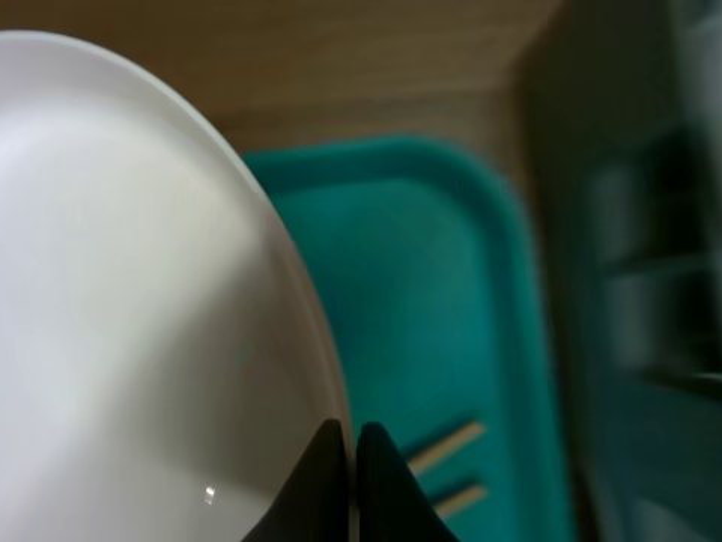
How far apart are the spot at pixel column 163, row 327 and the spot at pixel column 279, row 417 in real space, point to point?
Answer: 4.1 centimetres.
How far apart are the spot at pixel column 149, row 300 and the spot at pixel column 459, row 462 in real space, point to point?
Answer: 13.2 centimetres.
How far apart are the spot at pixel column 697, row 450 and the spot at pixel column 241, row 328 in real space, point to point?
Answer: 11.5 centimetres.
If you measured from the camera, would the spot at pixel column 294, row 178 or the spot at pixel column 149, row 300 be closer?
Answer: The spot at pixel column 149, row 300.
Would you say the spot at pixel column 697, row 450 or the spot at pixel column 459, row 462 is farther from the camera?
Answer: The spot at pixel column 459, row 462.
How far is the spot at pixel column 279, row 417 from me, looking through this camera?
Answer: 12.2 centimetres.
